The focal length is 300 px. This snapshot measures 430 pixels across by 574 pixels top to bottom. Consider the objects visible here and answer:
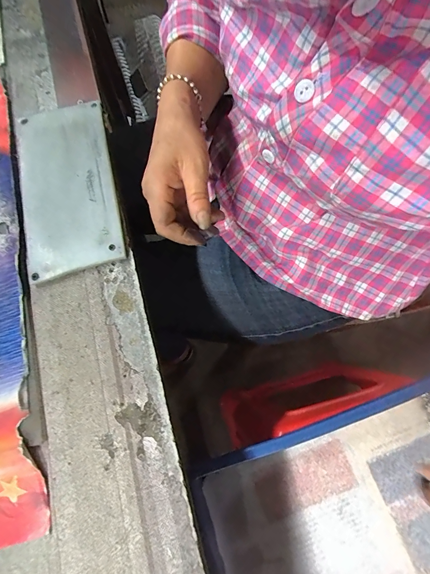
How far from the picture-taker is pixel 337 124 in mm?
211

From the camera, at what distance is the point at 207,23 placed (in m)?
0.338

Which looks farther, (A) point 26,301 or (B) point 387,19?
(A) point 26,301

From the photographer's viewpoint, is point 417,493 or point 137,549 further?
point 417,493

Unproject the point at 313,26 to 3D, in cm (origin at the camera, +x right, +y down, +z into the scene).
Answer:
(6.7, -17.8, 20.6)

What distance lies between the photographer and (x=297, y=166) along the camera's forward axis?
0.261m

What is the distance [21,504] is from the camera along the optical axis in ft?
0.785

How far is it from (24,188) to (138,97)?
983 millimetres

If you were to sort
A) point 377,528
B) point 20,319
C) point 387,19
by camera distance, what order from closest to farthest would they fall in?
point 387,19 → point 20,319 → point 377,528

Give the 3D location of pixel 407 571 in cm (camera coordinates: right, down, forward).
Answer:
(22.3, 32.9, 34.9)

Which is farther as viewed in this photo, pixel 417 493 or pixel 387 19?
pixel 417 493

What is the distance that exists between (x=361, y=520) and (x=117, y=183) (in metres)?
0.492

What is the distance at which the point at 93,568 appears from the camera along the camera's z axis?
8.91 inches

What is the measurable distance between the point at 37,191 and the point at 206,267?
0.681ft

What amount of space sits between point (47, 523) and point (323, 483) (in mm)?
312

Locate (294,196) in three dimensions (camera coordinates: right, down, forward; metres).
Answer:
(0.086, -0.099, 0.329)

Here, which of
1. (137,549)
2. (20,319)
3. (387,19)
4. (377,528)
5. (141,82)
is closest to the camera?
(387,19)

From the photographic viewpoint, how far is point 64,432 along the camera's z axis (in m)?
0.254

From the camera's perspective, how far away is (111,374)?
266 millimetres

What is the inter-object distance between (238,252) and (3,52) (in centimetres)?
40.9

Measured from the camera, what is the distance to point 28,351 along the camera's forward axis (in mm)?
269

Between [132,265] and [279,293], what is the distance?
184mm

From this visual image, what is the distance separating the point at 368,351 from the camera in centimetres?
86.6
